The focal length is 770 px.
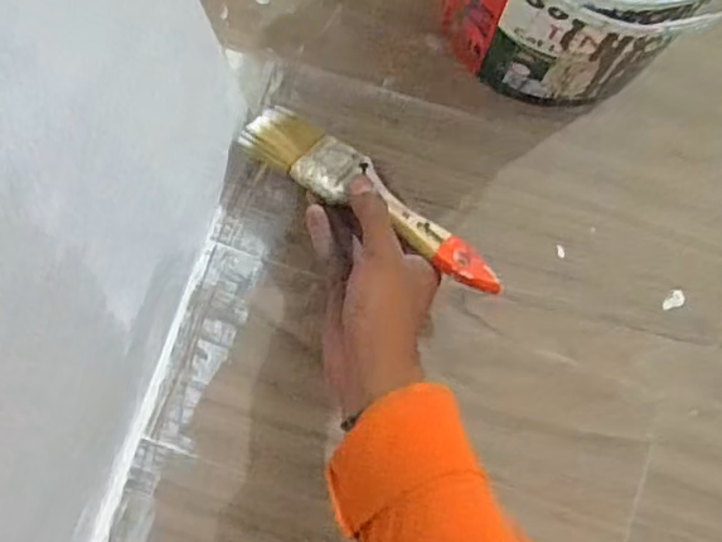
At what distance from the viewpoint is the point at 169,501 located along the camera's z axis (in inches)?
21.45

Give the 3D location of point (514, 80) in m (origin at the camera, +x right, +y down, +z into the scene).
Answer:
(0.109, -0.135, 0.551)

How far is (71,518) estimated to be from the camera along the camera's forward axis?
0.487 m

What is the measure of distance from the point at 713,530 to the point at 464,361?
0.206 meters

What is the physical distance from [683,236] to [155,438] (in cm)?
40.7

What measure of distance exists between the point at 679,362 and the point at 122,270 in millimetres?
383

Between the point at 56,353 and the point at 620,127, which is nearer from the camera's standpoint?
the point at 56,353

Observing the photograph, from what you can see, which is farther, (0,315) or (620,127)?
(620,127)

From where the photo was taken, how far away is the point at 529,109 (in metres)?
0.572

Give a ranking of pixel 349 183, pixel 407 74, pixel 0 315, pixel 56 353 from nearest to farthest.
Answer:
pixel 0 315, pixel 56 353, pixel 349 183, pixel 407 74

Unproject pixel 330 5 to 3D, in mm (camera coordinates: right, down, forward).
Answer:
(-23, -203, 593)

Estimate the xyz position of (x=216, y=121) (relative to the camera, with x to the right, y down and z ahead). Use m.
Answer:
(-0.093, -0.096, 0.494)

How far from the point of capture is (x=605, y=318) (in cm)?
56.3

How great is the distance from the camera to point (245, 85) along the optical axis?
595 mm

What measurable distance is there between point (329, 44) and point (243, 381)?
0.854 ft

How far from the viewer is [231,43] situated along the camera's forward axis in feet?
1.939

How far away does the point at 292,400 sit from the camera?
56.4 centimetres

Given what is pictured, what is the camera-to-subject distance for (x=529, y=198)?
578 mm

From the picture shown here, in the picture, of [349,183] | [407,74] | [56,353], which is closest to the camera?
[56,353]

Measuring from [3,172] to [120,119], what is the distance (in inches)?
3.42

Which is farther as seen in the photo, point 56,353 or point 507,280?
point 507,280

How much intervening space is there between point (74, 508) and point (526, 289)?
34.4 cm

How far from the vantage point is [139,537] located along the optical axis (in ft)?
1.777
